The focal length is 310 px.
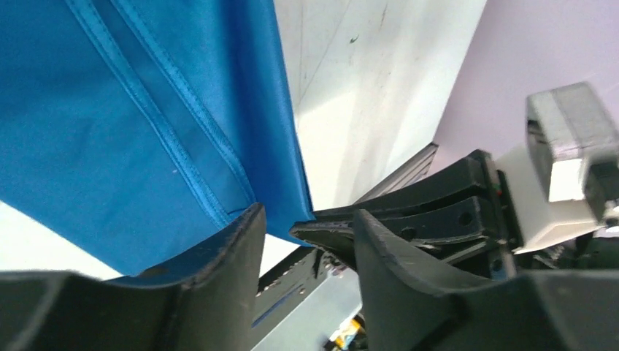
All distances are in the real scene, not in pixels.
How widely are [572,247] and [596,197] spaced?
9.1cm

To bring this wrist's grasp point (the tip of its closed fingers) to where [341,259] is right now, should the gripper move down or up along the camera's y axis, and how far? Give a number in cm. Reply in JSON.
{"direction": "down", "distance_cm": 4.1}

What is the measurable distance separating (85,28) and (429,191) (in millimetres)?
188

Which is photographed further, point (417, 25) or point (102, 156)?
point (417, 25)

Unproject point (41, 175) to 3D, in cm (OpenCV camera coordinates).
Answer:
(-12.3, 0.0, 14.2)

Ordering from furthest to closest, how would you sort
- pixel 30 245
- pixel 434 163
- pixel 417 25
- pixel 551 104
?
pixel 434 163 → pixel 417 25 → pixel 30 245 → pixel 551 104

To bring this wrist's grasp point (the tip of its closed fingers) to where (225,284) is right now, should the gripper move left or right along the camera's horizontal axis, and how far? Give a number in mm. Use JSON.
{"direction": "left", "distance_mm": 19}

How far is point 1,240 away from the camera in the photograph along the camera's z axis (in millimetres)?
146

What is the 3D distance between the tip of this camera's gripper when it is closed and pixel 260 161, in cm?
7.5

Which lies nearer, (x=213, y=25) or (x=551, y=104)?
(x=551, y=104)

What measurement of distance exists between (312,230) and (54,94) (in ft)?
0.50

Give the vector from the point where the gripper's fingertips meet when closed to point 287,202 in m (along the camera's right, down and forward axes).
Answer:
(-0.015, 0.000, 0.065)

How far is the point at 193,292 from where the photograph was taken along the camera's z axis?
0.06m

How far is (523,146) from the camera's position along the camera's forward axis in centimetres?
16.9

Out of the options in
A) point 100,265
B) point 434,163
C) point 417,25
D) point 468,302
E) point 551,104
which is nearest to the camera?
point 468,302

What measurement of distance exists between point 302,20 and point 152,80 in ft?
0.37

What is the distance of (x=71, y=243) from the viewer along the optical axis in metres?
0.17

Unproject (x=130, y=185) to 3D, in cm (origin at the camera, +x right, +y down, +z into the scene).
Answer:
(-10.3, 0.5, 17.7)

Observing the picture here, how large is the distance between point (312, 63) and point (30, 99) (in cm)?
18.0

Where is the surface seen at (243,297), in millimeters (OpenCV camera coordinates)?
(-20, 35, 92)

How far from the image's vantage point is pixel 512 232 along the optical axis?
0.529 feet

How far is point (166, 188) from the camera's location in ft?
0.64

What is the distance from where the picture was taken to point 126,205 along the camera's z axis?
0.593 ft

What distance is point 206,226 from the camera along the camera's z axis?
234 mm

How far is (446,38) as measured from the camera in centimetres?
44.1

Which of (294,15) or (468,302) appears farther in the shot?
(294,15)

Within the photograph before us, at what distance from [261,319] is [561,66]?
23.79 inches
